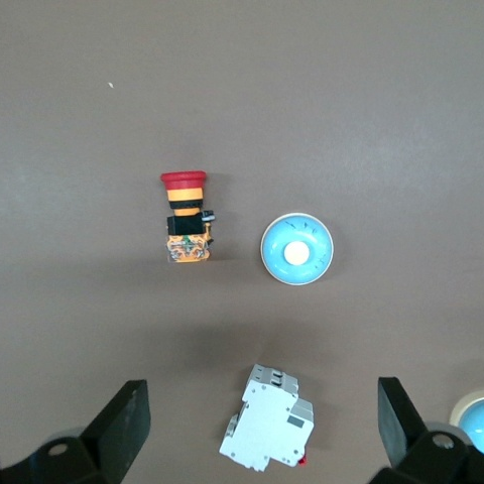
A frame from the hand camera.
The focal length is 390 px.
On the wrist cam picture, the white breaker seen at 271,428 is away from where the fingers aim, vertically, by 11.7 centimetres down.
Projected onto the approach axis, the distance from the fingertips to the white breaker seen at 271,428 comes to 15.6 centimetres.
